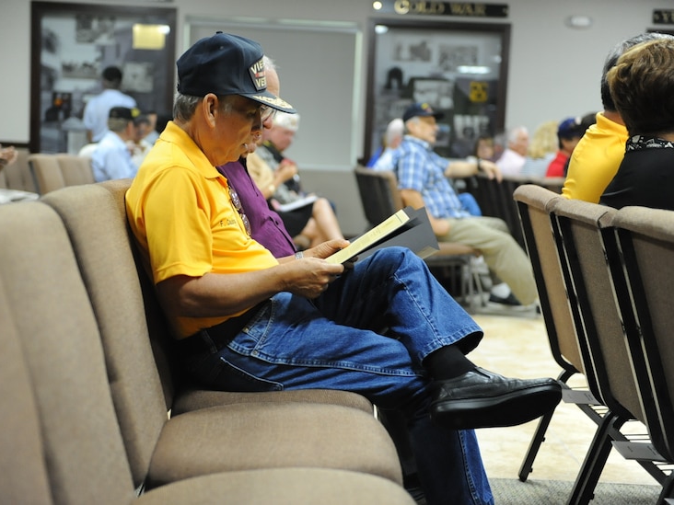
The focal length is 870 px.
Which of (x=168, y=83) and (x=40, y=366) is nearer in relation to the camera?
(x=40, y=366)

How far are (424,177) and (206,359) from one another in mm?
3806

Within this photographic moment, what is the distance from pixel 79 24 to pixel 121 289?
321 inches

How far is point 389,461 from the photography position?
1479 mm

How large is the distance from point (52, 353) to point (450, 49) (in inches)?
335

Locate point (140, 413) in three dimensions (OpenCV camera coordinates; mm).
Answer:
(-341, 279, 1498)

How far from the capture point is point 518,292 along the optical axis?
217 inches

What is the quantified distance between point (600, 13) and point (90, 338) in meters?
8.98

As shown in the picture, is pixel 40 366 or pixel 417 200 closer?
pixel 40 366

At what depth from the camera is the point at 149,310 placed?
5.89 ft

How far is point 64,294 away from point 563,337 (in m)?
1.49

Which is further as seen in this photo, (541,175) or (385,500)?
(541,175)

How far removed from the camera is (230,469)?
1.44 m

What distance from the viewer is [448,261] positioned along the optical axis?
18.7ft

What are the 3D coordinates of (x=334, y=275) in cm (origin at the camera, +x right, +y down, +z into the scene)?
(-1, 5, 195)

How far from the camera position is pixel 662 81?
204 centimetres

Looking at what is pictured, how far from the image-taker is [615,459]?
2.92m

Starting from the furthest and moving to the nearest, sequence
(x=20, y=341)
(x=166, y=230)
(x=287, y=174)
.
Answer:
(x=287, y=174) → (x=166, y=230) → (x=20, y=341)

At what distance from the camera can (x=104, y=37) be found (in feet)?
29.6

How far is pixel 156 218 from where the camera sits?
1738 millimetres

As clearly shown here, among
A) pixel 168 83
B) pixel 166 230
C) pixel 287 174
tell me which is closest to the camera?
pixel 166 230

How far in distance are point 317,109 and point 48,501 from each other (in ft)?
27.3

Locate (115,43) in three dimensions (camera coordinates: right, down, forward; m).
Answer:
(-2.31, -2.18, 9.01)
